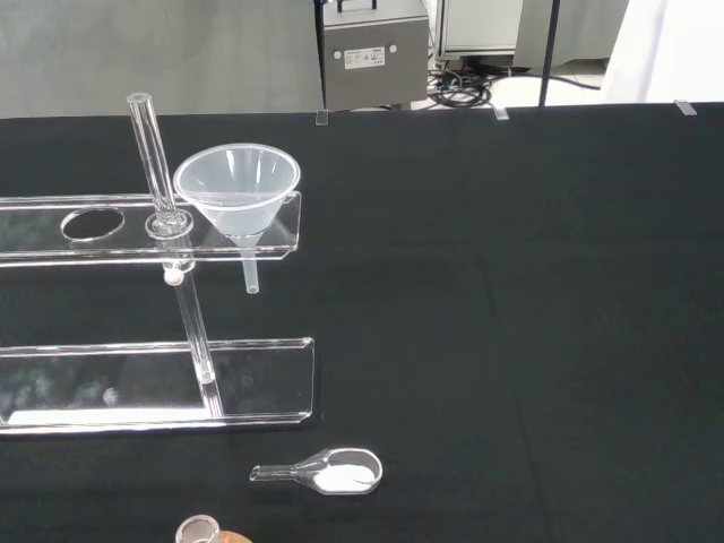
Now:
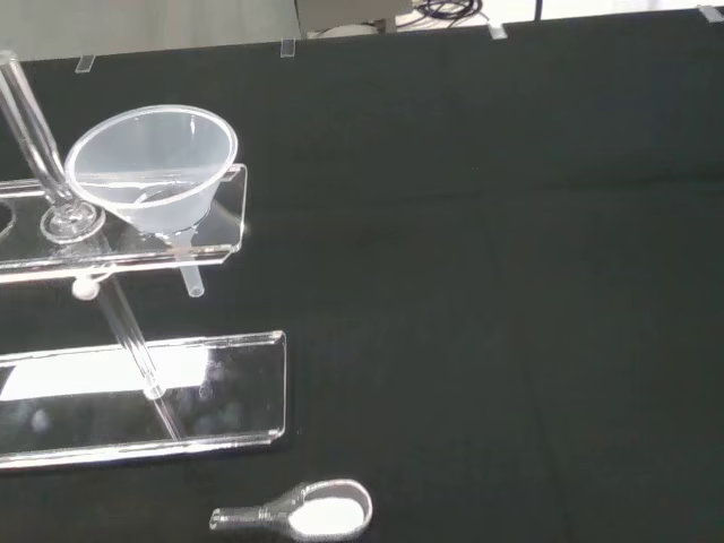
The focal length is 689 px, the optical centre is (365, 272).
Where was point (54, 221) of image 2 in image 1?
[155, 223]
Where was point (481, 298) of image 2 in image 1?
[477, 321]
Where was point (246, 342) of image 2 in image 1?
[280, 345]
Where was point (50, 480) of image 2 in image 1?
[118, 440]
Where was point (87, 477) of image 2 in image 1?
[149, 440]
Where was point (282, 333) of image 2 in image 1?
[311, 339]
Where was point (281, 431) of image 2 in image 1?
[309, 413]
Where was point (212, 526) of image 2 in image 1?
[251, 479]
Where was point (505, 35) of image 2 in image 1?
[507, 117]
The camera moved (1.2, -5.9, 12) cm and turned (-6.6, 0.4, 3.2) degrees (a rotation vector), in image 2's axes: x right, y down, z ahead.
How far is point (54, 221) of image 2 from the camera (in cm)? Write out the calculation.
In image 1: (155, 223)
Lens distortion: small
With the camera's turn undone = (155, 223) rotated by (6.6, -0.4, -3.2) degrees = (142, 154)
Disparity in x = 142 - 54 = 88 px
Pixels from centre = 142 - 365 = -223 px
Depth = (focal length × move right - pixels from centre × move ahead) / disparity = (689 × 1.2 - (-223) × 12) / 88 = (826.8 - (-2676)) / 88 = 3502.8 / 88 = 39.8 cm
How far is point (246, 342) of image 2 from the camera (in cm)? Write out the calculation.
In image 1: (280, 345)
Lens distortion: small
With the camera's turn undone = (280, 345) rotated by (6.6, -0.4, -3.2) degrees = (278, 270)
Disparity in y = 270 - 342 = -72 px
Pixels from centre = 270 - 272 = -2 px
Depth = (focal length × move down - pixels from centre × move ahead) / disparity = (689 × (-5.9) - (-2) × 12) / (-72) = (-4065.1 - (-24)) / (-72) = -4041.1 / (-72) = 56.1 cm
